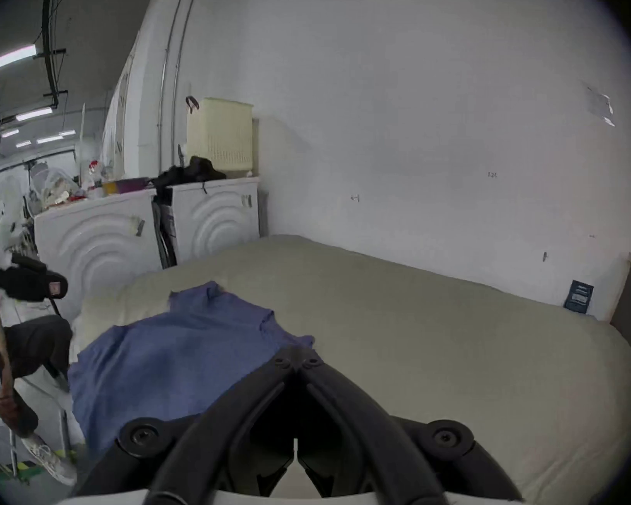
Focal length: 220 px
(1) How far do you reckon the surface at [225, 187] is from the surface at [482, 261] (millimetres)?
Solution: approx 1330 mm
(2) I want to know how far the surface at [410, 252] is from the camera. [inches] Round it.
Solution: Somewhere near 40 in.
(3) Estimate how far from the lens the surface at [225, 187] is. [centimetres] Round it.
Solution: Looks like 109 cm.
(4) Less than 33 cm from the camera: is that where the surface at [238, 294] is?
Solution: no
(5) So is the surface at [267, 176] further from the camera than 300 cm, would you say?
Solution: no
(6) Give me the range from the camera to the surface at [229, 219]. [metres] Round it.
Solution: It's about 1.17 m away.
